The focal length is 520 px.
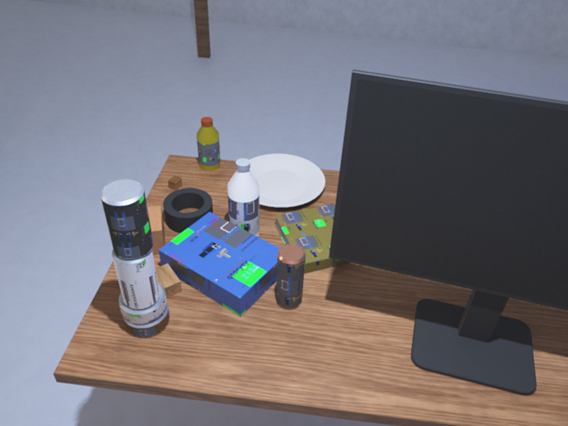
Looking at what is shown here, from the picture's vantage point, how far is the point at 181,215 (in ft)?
3.850

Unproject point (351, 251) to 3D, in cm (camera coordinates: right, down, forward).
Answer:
(12.1, 6.9, 91.7)

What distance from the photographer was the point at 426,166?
771 mm

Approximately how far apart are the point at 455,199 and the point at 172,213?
0.646m

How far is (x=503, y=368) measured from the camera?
0.933 metres

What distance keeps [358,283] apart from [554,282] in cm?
38.4

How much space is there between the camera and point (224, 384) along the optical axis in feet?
2.954

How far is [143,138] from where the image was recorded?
2.787 meters

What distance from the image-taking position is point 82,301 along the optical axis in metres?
1.907

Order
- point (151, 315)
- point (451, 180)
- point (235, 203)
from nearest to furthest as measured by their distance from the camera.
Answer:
point (451, 180), point (151, 315), point (235, 203)

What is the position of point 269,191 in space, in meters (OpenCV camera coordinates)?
(-0.037, -0.056, 1.327)

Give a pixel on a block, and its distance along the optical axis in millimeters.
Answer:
(175, 182), 1309 millimeters

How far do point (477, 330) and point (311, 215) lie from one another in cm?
44.4

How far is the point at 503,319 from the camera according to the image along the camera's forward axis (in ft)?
3.347

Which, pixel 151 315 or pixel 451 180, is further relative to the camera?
pixel 151 315

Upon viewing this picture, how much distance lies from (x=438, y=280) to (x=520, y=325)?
245 millimetres

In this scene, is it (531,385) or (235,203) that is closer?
(531,385)

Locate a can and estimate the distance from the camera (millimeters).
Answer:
[127, 219], 800 millimeters

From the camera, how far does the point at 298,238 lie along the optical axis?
45.42 inches
